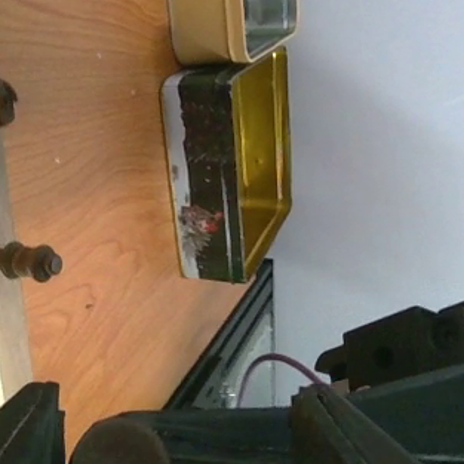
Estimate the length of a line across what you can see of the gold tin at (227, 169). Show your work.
Actual span ~ 16.8 cm
Edge pixels: (224, 66), (232, 281)
Span in pixels = sqrt((232 - 224)**2 + (281 - 66)**2) = 215 px
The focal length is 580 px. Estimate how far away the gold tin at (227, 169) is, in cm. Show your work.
Distance from the camera = focal length * actual span / span in pixels = 580 * 16.8 / 215 = 45.3 cm
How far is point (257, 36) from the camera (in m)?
0.518
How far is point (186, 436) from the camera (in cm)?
10.1
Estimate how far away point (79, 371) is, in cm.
35.0
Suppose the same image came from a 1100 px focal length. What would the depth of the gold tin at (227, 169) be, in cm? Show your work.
Distance from the camera = focal length * actual span / span in pixels = 1100 * 16.8 / 215 = 86.0 cm
